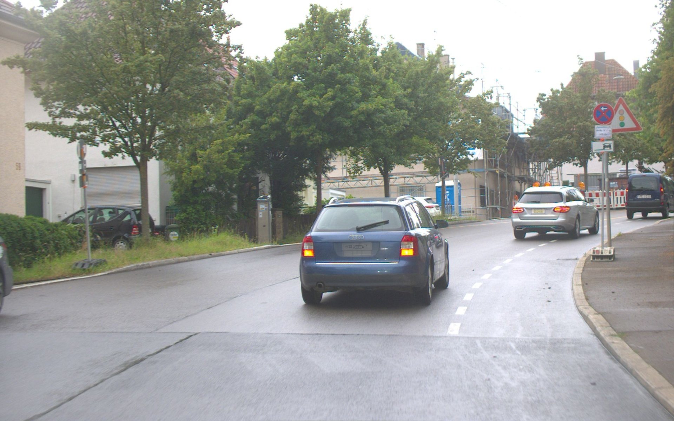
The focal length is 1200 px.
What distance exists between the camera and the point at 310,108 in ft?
126

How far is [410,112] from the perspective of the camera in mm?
40067

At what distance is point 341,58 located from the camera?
39522 millimetres

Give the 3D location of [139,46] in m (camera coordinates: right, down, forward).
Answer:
(-4.70, -3.83, 28.94)

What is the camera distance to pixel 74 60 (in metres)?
28.0

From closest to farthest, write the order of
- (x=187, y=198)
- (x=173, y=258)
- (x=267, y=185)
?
(x=173, y=258) < (x=187, y=198) < (x=267, y=185)

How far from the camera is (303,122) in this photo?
38.5m

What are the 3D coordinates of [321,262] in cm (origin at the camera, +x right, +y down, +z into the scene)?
(-17, 71, 1502)

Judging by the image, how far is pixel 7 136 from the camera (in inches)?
1272

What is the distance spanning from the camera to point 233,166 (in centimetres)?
3862

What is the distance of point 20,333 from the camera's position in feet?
42.2

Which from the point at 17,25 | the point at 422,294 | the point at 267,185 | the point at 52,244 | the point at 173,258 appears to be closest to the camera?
the point at 422,294

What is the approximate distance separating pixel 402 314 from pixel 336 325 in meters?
1.31

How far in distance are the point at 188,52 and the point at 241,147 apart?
9021 millimetres

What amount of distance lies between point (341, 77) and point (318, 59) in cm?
115

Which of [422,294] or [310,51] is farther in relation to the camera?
[310,51]

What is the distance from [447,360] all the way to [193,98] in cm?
1728

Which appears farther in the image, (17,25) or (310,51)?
(310,51)

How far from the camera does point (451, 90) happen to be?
158 ft

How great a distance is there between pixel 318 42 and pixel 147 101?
12.4m

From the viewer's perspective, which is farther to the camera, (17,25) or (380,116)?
(380,116)

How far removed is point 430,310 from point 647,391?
6.22 metres

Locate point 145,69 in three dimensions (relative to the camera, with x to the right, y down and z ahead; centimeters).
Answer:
(-418, -300, 2665)
